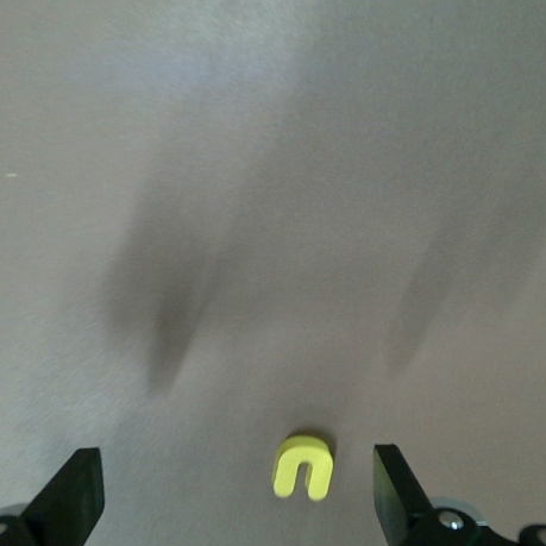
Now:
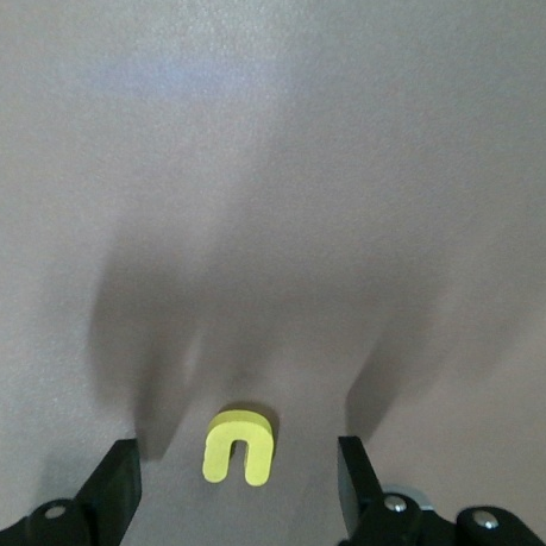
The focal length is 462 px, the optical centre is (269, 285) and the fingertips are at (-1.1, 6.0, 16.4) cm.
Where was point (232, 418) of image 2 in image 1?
[300, 443]
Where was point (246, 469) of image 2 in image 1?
[310, 485]
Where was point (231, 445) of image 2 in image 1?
[298, 466]
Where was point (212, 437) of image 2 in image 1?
[283, 459]
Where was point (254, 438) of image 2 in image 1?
[318, 460]
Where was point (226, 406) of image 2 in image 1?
[293, 432]
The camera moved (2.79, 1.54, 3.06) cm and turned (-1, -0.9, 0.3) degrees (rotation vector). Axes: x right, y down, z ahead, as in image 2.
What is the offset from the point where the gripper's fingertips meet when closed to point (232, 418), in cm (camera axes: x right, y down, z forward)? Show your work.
In image 1: (300, 443)
Lens distortion: small
Without the rotation = (300, 443) rotated by (1, 0.9, -0.3) degrees = (308, 434)
Disparity in x = 308 - 232 = 76 px
Pixels from centre = 308 - 269 = 39 px
Depth = (focal length * move right - pixels from centre * move ahead) / disparity = (462 * 2.79 - 39 * 3.06) / 76 = (1288.98 - 119.34) / 76 = 1169.64 / 76 = 15.4 cm
Right of the camera = (x - centre x) * depth / focal length = (232 - 269) * 15.4 / 462 = -1.2 cm
Down from the camera = (y - centre y) * depth / focal length = (418 - 285) * 15.4 / 462 = 4.4 cm
From the fingertips = (right, down, depth) - fingertips = (-1.2, 4.4, 15.4) - (-1.1, 6.0, 16.4) = (-0.1, -1.6, -1.0) cm
If I closed now, would that point be between the fingertips? maybe
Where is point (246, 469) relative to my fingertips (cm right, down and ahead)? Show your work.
In image 1: (310, 485)
Lens distortion: small
Without the rotation = (310, 485) rotated by (1, 0.9, -0.3) degrees = (318, 476)
Disparity in x = 318 - 246 = 72 px
Pixels from centre = 318 - 269 = 49 px
Depth = (focal length * move right - pixels from centre * move ahead) / disparity = (462 * 2.79 - 49 * 3.06) / 72 = (1288.98 - 149.94) / 72 = 1139.04 / 72 = 15.8 cm
Right of the camera = (x - centre x) * depth / focal length = (246 - 269) * 15.8 / 462 = -0.8 cm
Down from the camera = (y - centre y) * depth / focal length = (469 - 285) * 15.8 / 462 = 6.3 cm
From the fingertips = (right, down, depth) - fingertips = (-0.8, 6.3, 15.8) - (-1.1, 6.0, 16.4) = (0.3, 0.3, -0.6) cm
If I closed now, would that point be between the fingertips? yes
